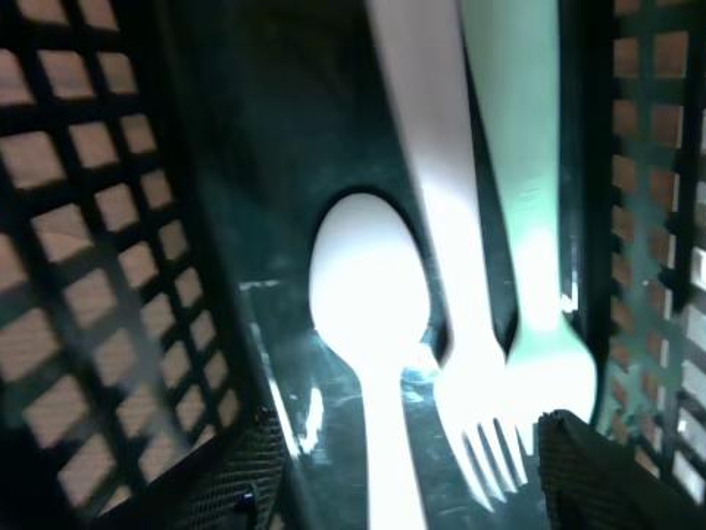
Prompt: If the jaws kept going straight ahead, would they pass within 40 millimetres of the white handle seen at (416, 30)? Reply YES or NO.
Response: NO

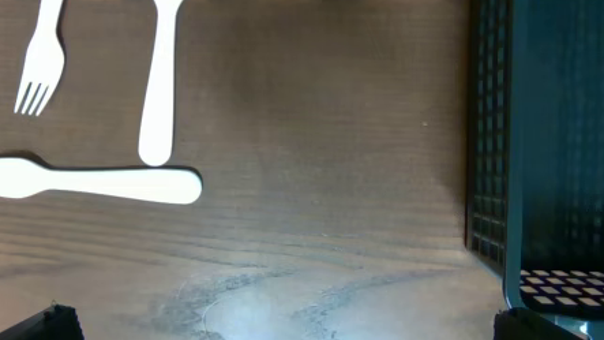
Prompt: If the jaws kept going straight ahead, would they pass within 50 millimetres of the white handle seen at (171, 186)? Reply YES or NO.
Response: NO

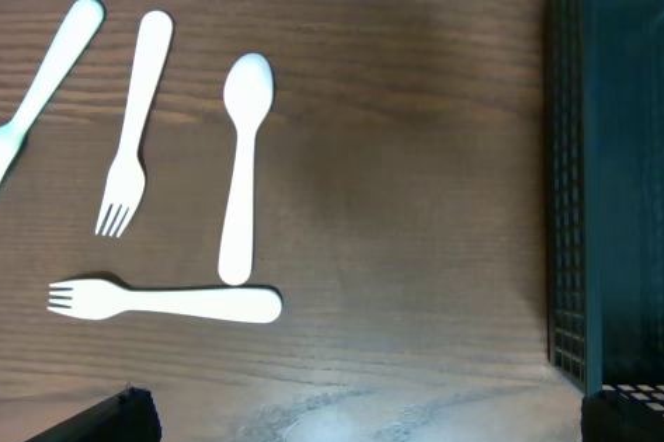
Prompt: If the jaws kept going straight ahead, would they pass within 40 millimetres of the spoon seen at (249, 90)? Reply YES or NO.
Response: NO

